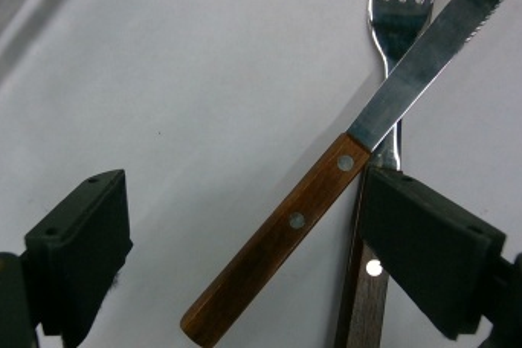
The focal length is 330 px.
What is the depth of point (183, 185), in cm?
13.4
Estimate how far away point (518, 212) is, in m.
0.129
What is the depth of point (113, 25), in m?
0.133
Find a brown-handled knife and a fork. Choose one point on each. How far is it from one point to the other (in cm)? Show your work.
Brown-handled knife: pixel (223, 301), depth ≈ 12.6 cm
Fork: pixel (400, 8), depth ≈ 12.7 cm
Offset across the image ≈ 13.2 cm
Depth offset = 12.7 - 12.6 = 0.1 cm
Distance = √(offset across the image² + depth offset²) = √(13.2² + 0.1²) = 13.2 cm
